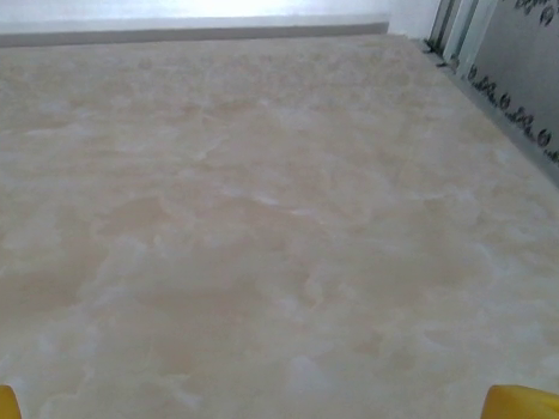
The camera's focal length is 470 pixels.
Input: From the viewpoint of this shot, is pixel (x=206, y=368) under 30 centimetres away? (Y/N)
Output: Y.
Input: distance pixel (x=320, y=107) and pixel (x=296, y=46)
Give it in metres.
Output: 0.106 metres.
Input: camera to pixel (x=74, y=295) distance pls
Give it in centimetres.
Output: 20.6 centimetres.
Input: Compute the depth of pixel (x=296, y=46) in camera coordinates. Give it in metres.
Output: 0.429 metres.
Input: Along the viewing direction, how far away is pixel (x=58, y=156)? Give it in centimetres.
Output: 28.0 centimetres.
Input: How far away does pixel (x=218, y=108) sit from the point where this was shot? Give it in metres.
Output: 0.337 metres.
